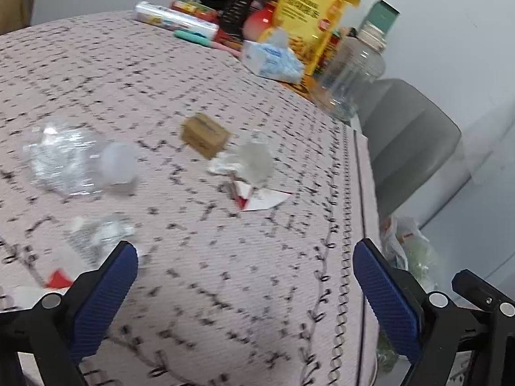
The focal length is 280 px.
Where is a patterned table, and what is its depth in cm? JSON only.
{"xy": [198, 330], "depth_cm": 16.8}
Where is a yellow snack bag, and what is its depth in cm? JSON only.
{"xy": [313, 10], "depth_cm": 66.7}
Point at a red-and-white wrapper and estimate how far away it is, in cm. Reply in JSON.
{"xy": [262, 197], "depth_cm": 30.1}
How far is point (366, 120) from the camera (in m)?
0.931
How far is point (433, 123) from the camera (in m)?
0.728
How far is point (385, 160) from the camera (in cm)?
83.9
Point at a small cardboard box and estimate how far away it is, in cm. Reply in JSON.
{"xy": [205, 136], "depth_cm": 29.6}
